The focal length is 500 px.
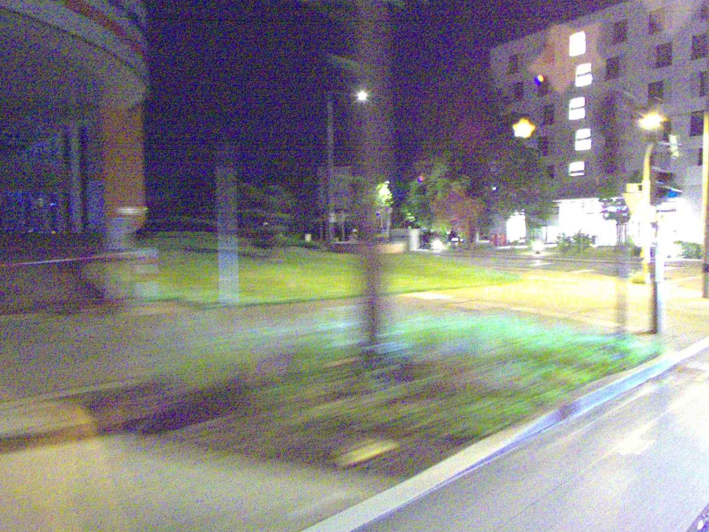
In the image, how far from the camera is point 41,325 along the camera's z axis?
6.85 metres

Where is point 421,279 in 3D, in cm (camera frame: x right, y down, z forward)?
(187, 37, 1444)

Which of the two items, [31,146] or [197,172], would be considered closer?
[31,146]

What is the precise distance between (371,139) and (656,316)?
8478 millimetres

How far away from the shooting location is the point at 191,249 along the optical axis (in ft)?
54.4

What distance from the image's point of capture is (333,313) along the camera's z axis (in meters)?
5.40

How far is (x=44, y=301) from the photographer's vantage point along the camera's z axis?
28.1ft

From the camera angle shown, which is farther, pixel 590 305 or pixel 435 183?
pixel 435 183

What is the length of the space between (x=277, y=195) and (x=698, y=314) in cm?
1143

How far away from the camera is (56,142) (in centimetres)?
4868

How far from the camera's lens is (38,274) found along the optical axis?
11.6 metres

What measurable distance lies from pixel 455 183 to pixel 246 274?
91.2 ft

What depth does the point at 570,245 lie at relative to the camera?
36733mm

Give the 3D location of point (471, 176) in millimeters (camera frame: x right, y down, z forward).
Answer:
(8708, -6468, 37996)

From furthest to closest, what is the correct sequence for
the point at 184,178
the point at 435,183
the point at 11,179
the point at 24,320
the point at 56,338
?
the point at 184,178
the point at 11,179
the point at 435,183
the point at 24,320
the point at 56,338

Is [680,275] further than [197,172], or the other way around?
[197,172]

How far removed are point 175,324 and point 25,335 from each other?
6.23 ft

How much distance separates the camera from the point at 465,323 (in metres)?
7.59

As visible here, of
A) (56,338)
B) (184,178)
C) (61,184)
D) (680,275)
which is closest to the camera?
(56,338)

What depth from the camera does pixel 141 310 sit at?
27.0ft

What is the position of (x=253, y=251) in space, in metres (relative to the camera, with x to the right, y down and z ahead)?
(-3.48, -0.48, 17.16)

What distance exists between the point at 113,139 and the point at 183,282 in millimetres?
33428

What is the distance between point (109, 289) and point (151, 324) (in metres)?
3.01
